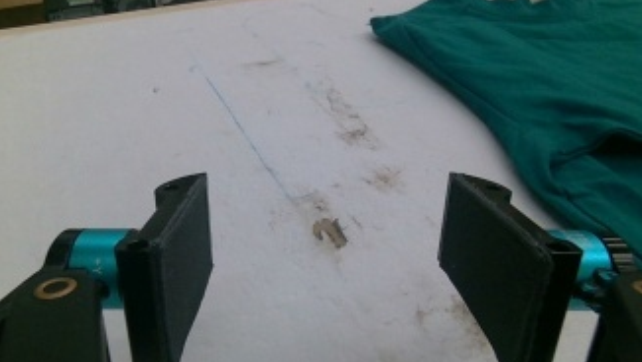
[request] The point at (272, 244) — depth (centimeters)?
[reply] 16 cm, roughly.
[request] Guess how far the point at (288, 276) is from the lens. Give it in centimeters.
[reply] It's 15 cm away.
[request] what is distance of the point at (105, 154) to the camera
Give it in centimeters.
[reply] 20 cm from the camera.
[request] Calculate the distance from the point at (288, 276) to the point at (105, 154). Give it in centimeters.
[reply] Close to 12 cm.
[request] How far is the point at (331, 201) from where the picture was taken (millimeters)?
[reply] It's about 185 mm away.
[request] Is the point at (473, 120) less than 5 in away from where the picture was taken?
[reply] no
